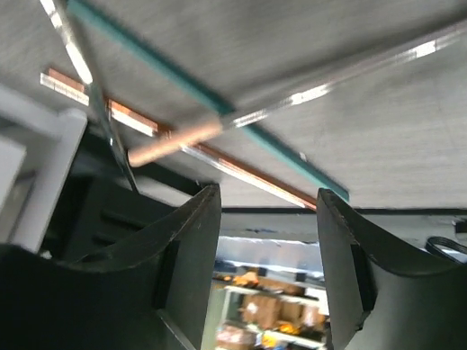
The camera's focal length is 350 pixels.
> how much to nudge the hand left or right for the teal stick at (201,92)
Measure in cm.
2.8 centimetres to the left to line up with the teal stick at (201,92).
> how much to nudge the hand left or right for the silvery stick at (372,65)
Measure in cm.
3.5 centimetres to the right to line up with the silvery stick at (372,65).
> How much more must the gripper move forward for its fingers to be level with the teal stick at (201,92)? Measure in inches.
1.2 inches along the approach axis.
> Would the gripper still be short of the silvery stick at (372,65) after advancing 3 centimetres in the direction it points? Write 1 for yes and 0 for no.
0
